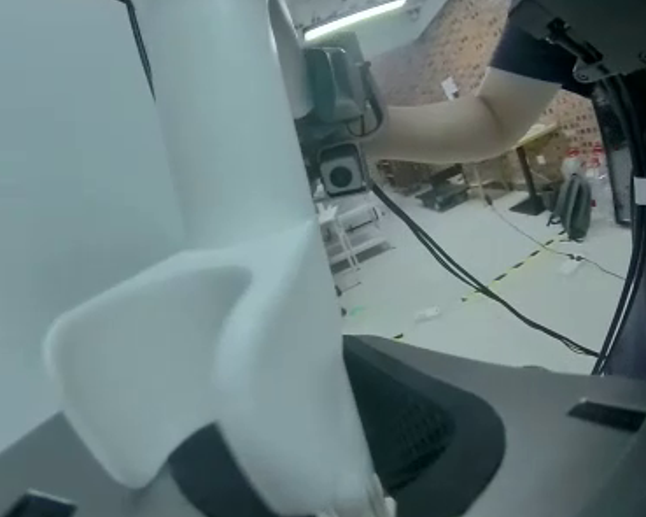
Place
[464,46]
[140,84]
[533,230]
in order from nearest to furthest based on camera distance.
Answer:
[140,84] → [533,230] → [464,46]

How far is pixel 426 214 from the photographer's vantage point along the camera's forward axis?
3.684 metres

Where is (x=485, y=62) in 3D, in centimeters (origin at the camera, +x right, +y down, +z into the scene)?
(184.1, -207.5, 210.1)

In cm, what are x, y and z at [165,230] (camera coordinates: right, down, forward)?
(-25.5, -3.7, 39.2)

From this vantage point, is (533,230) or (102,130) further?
(533,230)

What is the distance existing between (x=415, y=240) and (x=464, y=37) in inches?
99.25

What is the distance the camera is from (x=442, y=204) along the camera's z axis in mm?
3484

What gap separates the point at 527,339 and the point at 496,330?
19.4 cm

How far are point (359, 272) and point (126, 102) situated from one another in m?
2.754

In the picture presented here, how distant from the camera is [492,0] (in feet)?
4.845

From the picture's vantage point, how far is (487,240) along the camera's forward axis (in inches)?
87.68

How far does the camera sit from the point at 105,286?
0.283 meters

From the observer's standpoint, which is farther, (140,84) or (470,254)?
(470,254)

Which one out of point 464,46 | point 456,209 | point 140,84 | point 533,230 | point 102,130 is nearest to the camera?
point 102,130

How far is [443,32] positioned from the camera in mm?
2367

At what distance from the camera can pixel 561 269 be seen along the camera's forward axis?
1416 millimetres

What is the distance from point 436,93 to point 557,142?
214.0 centimetres

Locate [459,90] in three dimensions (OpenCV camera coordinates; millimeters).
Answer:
(1869, -2178, 2814)

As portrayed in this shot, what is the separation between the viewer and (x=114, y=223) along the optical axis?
31.0 cm

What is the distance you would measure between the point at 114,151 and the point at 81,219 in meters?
0.128

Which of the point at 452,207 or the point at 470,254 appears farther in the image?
the point at 452,207

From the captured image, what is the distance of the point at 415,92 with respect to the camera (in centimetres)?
387.5

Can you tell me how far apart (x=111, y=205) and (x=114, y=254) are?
70 mm
